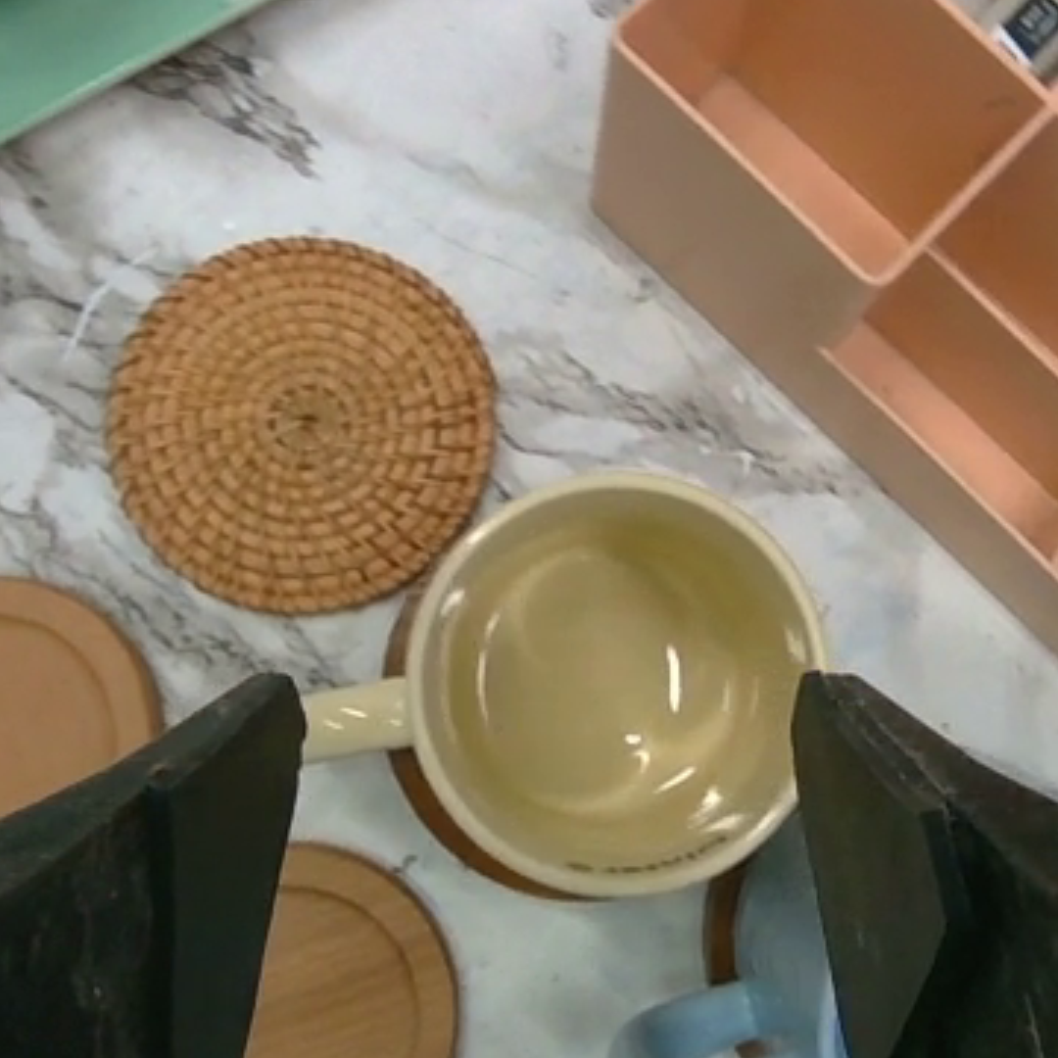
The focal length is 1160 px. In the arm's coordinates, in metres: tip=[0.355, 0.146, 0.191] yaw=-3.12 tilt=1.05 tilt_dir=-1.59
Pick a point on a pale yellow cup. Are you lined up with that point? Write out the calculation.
Pale yellow cup: pixel (615, 636)
Going straight down, the gripper lands at: (523, 722)
Offset right in the image ≈ 0.025 m
Offset up in the image ≈ 0.023 m
Image right, in the arm's axes = (cos(yaw), sin(yaw)) = (cos(-3.12), sin(-3.12)) = (-1.000, -0.022)
Image up, in the arm's axes = (-sin(yaw), cos(yaw)) = (0.022, -1.000)
Move = offset right × image right + offset up × image up = 0.025 × (-1.000, -0.022) + 0.023 × (0.022, -1.000) = (-0.024, -0.024) m
New position = tip + move = (0.355, 0.146) + (-0.024, -0.024) = (0.331, 0.122) m
Length of the move = √((-0.024)² + (-0.024)²) = 0.034 m
Lined up (within 0.02 m)? 0.034 ≥ 0.02, so no
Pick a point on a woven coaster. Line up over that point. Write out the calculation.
Woven coaster: pixel (304, 392)
Going straight down, the gripper lands at: (523, 722)
Offset right in the image ≈ -0.061 m
Offset up in the image ≈ 0.092 m
Image right, in the arm's axes = (cos(yaw), sin(yaw)) = (cos(-3.12), sin(-3.12)) = (-1.000, -0.022)
Image up, in the arm's axes = (-sin(yaw), cos(yaw)) = (0.022, -1.000)
Move = offset right × image right + offset up × image up = -0.061 × (-1.000, -0.022) + 0.092 × (0.022, -1.000) = (0.063, -0.091) m
New position = tip + move = (0.355, 0.146) + (0.063, -0.091) = (0.418, 0.055) m
Length of the move = √(0.063² + (-0.091)²) = 0.111 m
Lined up before moving (within 0.02 m)? 0.111 ≥ 0.02, so no
